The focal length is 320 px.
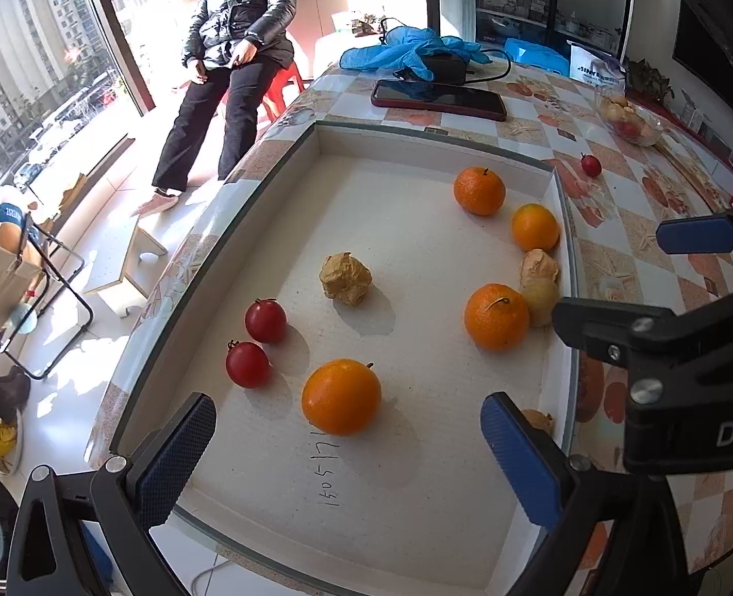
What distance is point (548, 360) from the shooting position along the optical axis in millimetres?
156

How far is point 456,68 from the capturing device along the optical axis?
0.34m

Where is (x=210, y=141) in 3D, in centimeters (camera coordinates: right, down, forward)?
(-78.0, -80.5, 132.7)

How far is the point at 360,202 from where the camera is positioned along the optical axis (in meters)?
0.23

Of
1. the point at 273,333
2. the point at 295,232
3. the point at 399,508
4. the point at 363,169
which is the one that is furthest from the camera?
the point at 363,169

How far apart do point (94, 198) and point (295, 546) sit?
1.82 m

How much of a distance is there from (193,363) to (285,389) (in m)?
0.06

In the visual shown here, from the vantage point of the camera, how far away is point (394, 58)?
1.147 ft

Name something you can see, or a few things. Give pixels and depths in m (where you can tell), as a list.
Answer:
- shallow white tray [434,144]: 0.229 m
- phone [437,99]: 0.314 m
- seated person [236,30]

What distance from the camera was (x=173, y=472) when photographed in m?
0.07

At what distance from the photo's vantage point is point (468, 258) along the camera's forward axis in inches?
7.88

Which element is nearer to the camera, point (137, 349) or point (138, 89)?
point (137, 349)

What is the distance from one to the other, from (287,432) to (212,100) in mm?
1409

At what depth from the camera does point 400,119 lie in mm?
303

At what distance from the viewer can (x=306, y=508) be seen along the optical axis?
0.13 metres

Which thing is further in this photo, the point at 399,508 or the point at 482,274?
the point at 482,274

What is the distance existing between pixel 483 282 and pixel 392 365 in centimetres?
8.0

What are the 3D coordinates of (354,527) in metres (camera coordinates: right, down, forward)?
(-0.004, 0.108, 0.122)
